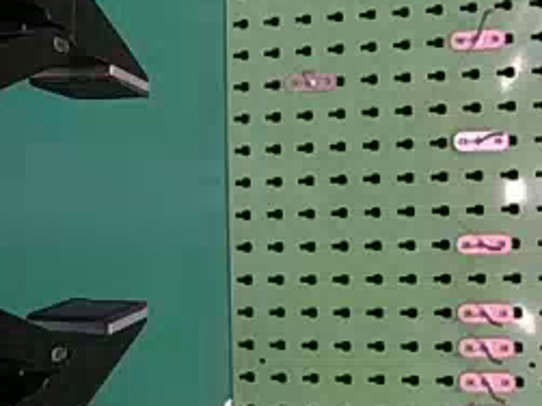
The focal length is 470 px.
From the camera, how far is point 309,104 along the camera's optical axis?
70.6cm

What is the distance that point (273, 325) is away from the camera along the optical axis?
0.72 meters

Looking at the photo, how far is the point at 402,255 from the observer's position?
663 millimetres

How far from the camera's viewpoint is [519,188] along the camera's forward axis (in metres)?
0.62

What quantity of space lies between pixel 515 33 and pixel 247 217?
0.49m

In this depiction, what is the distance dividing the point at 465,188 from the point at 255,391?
440 millimetres

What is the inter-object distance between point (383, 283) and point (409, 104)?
0.27 m

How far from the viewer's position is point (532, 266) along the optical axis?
0.61 metres

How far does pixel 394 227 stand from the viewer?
0.67 meters

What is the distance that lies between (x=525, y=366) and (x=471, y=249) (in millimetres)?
182

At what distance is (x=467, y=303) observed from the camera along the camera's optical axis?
63.7 centimetres

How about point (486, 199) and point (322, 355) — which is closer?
point (486, 199)

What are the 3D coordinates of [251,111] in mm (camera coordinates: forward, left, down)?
(732, 28, -142)

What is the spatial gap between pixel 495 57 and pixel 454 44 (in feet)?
0.20

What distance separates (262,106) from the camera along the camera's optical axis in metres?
0.73

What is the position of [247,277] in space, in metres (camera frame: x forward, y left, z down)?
(0.755, 0.035, 0.118)

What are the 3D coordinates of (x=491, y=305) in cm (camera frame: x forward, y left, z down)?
(62.7, -31.4, 14.7)

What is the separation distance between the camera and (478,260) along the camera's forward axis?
0.63 m

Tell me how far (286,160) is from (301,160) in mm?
24

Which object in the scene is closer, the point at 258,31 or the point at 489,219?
the point at 489,219

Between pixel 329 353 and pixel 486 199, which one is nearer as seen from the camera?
pixel 486 199
